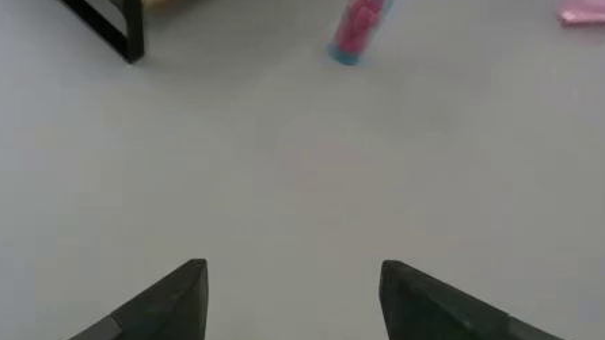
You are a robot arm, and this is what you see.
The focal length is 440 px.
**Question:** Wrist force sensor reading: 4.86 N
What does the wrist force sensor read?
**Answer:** 4.86 N

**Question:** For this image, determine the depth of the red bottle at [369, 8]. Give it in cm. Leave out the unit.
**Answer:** 25.0

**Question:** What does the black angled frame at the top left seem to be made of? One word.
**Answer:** Metal

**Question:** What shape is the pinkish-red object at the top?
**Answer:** It looks roughly cylindrical.

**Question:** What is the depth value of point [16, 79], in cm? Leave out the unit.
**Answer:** 21.5

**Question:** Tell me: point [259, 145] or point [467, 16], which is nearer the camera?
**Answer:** point [259, 145]

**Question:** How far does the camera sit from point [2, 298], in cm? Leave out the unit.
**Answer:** 16.4

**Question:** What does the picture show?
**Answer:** A robot gripper's two dark fingers reach over a plain pale surface, with a few objects partly visible along the far edge.

